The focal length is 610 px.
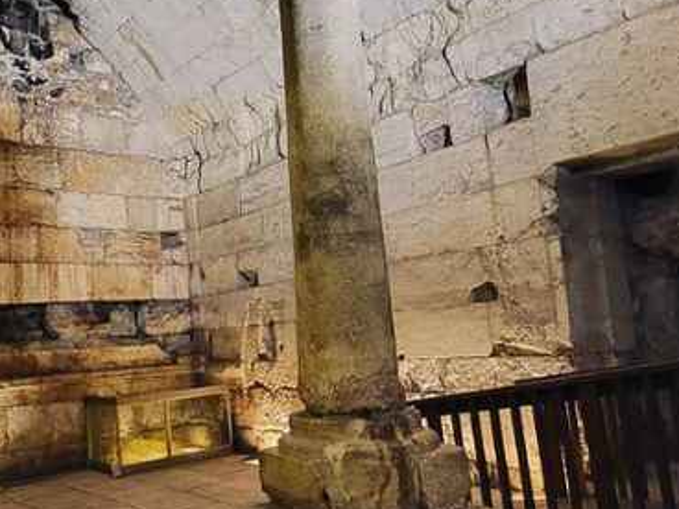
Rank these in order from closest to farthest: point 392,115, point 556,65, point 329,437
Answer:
point 329,437
point 556,65
point 392,115

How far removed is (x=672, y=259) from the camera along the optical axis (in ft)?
14.6

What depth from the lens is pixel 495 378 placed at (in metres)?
4.30

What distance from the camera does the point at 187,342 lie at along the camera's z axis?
6.52m

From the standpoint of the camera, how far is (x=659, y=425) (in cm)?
281

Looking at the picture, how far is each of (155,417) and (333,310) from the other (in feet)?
13.9

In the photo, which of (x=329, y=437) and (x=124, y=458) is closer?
(x=329, y=437)

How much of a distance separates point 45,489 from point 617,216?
465cm

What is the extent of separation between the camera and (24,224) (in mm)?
5436

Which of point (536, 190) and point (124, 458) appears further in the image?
point (124, 458)

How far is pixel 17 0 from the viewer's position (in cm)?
572

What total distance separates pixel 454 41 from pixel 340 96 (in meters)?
2.54

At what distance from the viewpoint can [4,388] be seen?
15.9 feet

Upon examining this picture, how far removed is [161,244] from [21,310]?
5.54ft

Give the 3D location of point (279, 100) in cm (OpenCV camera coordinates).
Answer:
(-61, -142, 577)

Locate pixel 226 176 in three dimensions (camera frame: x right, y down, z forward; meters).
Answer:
(-1.22, -0.81, 6.27)

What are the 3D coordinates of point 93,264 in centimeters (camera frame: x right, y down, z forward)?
(-254, 10, 588)

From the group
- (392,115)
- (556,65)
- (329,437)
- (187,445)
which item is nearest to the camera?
(329,437)

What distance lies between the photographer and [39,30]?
5.83m

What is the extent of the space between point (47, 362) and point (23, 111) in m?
2.50

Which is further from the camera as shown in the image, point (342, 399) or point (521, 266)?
point (521, 266)

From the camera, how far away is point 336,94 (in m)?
2.30

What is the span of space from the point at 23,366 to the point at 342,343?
437 cm
